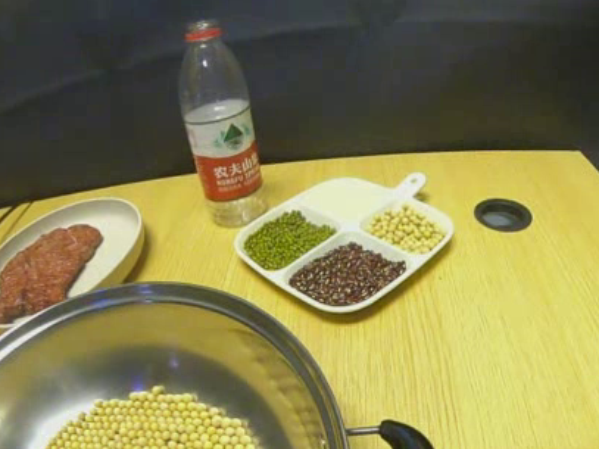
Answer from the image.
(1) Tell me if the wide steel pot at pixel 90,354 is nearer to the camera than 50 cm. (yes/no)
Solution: yes
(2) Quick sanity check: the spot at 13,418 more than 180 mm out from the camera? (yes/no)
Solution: yes
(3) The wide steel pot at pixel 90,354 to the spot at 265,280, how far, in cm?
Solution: about 16.0 cm
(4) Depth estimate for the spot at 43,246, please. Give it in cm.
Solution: about 44.4 cm
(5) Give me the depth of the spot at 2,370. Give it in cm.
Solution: about 26.2 cm
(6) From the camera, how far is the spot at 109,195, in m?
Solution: about 0.599 m
